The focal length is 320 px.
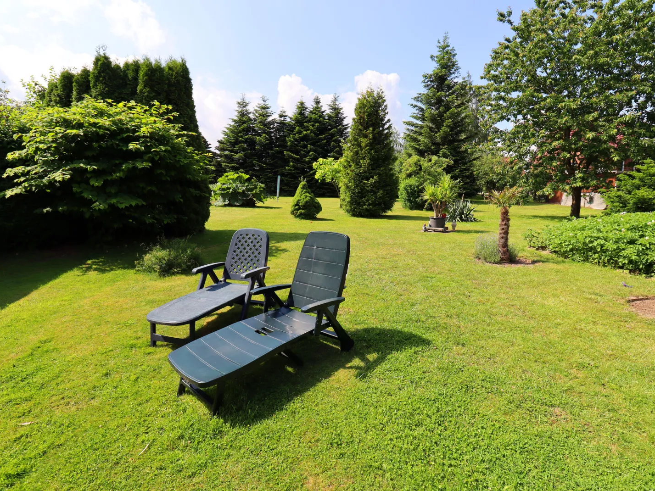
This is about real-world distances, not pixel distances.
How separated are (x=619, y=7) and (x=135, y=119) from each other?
19958 mm

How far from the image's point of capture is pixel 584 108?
15.3 metres

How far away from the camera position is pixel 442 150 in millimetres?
23087

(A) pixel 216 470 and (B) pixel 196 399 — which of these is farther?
(B) pixel 196 399

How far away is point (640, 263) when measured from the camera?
19.8 feet

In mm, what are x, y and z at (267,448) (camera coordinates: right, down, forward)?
(-419, 1436, 2272)

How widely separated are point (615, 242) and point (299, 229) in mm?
8819

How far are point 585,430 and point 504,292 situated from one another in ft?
10.3

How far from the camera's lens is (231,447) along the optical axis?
7.49 feet

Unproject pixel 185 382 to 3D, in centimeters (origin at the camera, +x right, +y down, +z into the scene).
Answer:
(-119, 115, 272)

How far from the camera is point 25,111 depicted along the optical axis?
7.61 metres

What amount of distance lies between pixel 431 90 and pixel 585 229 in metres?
20.5

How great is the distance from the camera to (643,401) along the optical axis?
2.62m

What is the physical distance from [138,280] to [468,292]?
230 inches

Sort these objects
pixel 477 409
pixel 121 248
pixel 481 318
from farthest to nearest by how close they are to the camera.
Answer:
pixel 121 248 > pixel 481 318 > pixel 477 409

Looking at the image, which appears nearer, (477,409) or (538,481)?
(538,481)

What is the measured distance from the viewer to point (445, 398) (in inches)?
107

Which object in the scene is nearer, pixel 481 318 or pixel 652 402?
pixel 652 402

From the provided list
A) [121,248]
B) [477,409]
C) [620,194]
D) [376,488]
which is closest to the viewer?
[376,488]

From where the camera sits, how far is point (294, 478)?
205 centimetres

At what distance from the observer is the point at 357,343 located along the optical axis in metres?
3.67

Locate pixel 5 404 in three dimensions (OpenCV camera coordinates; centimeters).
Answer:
(-270, 134, 275)

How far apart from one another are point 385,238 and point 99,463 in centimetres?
879
